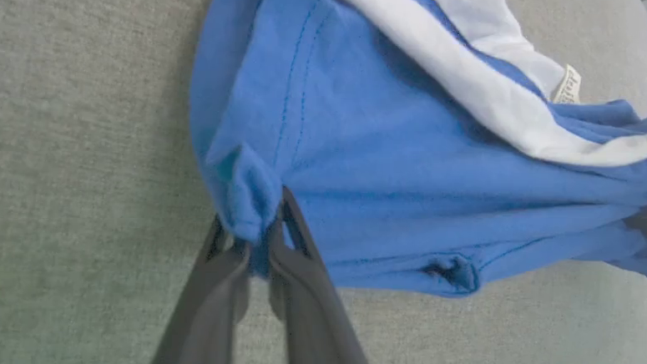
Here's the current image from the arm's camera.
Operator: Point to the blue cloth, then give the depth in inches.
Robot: (380, 133), 6.8 inches
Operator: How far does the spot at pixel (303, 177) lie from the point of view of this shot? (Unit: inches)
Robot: 5.8 inches.
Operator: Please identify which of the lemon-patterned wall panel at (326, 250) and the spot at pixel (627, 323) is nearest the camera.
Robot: I can't find the lemon-patterned wall panel in this picture.
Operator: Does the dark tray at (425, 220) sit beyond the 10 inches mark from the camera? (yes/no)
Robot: The camera can't see the dark tray from here.
